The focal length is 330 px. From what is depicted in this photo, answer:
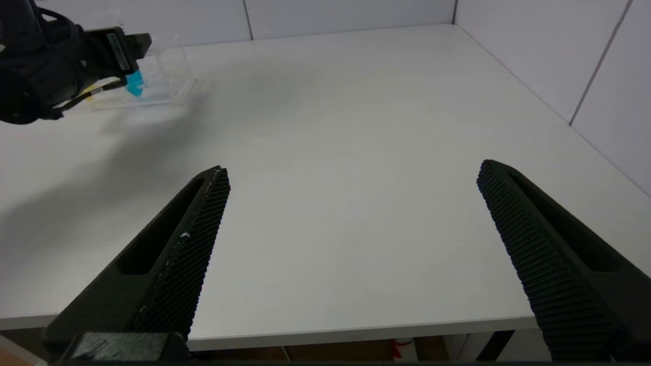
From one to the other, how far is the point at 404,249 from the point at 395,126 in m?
0.188

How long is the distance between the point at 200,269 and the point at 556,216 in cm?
9.9

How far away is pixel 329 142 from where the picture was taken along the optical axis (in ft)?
1.341

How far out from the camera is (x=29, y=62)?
29.7 centimetres

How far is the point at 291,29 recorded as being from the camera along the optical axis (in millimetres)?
692

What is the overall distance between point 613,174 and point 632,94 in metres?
0.077

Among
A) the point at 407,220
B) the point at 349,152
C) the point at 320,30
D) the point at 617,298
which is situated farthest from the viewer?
the point at 320,30

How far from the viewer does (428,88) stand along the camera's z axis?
1.598 feet

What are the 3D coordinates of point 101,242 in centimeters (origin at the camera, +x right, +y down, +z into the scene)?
(-21.6, 5.2, 31.4)

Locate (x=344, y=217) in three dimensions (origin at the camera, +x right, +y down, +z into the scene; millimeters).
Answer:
(16, 29, 320)

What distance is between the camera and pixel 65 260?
0.301 m

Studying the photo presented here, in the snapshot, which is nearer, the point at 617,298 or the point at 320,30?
the point at 617,298

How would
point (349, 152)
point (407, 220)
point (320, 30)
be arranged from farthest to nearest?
1. point (320, 30)
2. point (349, 152)
3. point (407, 220)

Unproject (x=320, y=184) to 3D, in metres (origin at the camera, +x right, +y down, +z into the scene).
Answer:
(-0.008, -0.003, 0.354)

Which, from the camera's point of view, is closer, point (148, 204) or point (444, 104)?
point (148, 204)

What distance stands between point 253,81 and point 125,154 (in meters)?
0.232

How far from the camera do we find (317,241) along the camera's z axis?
30.1 centimetres

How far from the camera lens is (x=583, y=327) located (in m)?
0.070

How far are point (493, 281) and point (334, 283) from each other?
0.414ft

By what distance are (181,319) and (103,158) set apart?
16.41 inches

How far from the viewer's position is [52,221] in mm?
336

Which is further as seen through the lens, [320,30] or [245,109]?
[320,30]

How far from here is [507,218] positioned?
0.332 ft
